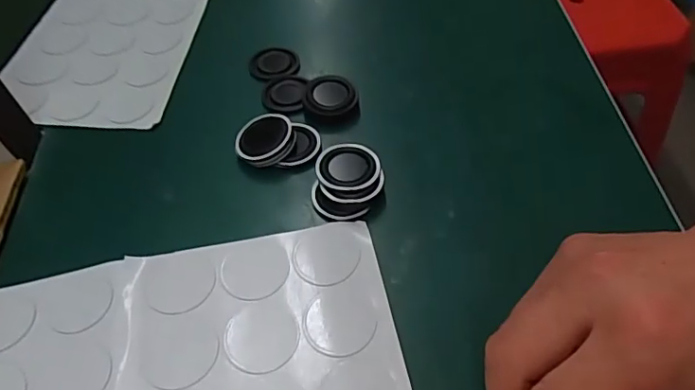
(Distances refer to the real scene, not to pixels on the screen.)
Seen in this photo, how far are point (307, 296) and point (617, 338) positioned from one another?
0.160m

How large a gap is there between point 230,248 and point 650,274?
0.702 ft

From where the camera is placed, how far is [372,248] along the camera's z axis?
30.6cm

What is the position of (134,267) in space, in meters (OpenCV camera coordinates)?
(-0.120, 0.041, 0.298)

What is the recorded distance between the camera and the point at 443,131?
364 mm

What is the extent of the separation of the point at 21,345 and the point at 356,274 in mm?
179

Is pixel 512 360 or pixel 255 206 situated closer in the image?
pixel 512 360

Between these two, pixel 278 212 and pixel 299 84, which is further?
pixel 299 84

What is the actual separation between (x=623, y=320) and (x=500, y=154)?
19.6 cm

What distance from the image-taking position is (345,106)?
1.203ft

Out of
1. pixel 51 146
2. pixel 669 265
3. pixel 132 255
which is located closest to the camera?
pixel 669 265

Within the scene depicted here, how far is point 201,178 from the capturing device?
0.344 m

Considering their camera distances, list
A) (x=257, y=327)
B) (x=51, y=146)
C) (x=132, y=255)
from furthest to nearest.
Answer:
(x=51, y=146) > (x=132, y=255) > (x=257, y=327)

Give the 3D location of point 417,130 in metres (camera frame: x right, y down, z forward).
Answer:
(0.048, -0.045, 0.364)

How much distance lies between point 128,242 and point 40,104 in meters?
0.156

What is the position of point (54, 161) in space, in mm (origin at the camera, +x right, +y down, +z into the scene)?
(-196, -22, 352)

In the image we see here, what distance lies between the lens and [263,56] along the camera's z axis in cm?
41.9

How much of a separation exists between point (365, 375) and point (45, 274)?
0.189 metres

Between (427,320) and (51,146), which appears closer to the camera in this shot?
(427,320)

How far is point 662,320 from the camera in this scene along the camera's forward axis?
168 millimetres

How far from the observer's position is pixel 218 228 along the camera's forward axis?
0.316m

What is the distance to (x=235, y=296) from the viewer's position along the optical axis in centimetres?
28.8

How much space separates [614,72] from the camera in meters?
0.825
